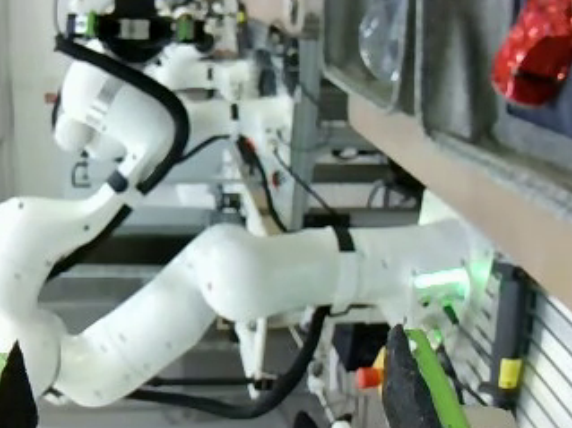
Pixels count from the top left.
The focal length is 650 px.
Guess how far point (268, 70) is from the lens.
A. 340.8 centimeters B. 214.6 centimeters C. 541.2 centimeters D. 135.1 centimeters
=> B
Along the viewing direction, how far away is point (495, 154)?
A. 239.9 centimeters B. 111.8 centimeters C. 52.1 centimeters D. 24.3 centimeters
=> C
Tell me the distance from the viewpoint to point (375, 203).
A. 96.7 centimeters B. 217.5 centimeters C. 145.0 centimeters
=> B
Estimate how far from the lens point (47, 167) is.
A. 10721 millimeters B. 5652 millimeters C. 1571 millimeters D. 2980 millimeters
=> B
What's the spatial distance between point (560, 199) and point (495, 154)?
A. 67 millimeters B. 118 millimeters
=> B
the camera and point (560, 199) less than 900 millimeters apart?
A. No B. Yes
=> B
